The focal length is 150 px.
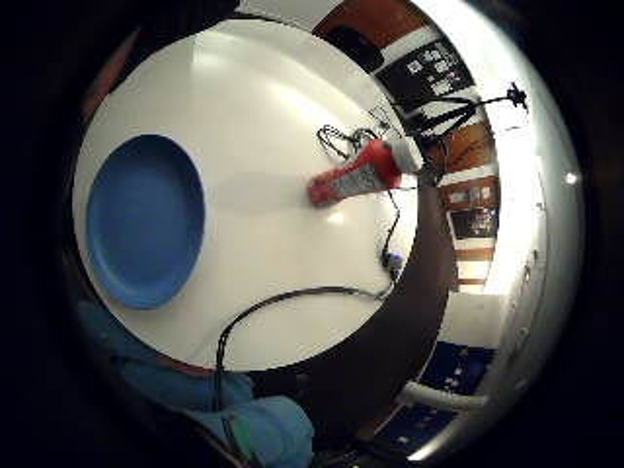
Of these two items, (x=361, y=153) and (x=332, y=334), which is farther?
(x=332, y=334)

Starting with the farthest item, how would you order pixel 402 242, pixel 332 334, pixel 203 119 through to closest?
pixel 402 242 > pixel 332 334 > pixel 203 119

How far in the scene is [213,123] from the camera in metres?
0.18

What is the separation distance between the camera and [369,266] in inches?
13.37

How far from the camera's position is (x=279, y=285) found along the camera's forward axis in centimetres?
22.1

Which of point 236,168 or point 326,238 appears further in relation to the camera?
point 326,238

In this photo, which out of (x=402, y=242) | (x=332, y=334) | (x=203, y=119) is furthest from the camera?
(x=402, y=242)

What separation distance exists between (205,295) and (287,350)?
0.17 m

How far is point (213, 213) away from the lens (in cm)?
18.1

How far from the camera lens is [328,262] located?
0.28 meters

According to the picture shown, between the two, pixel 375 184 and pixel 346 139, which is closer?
pixel 375 184

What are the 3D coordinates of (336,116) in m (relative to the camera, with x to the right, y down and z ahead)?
(0.051, -0.287, 0.327)

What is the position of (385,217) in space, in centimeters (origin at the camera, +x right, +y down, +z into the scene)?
(19.4, -2.3, 39.5)

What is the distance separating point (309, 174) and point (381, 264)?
0.953ft

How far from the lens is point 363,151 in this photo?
16.6cm

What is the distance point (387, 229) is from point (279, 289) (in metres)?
0.33

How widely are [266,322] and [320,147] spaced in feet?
1.14

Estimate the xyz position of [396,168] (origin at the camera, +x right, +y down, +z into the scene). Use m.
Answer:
(0.092, -0.065, 0.149)

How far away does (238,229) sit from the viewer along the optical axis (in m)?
0.20

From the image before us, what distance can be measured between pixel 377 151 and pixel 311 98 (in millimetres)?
274

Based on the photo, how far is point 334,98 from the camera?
332 millimetres

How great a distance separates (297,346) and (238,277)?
17.5cm

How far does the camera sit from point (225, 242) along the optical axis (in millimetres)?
187
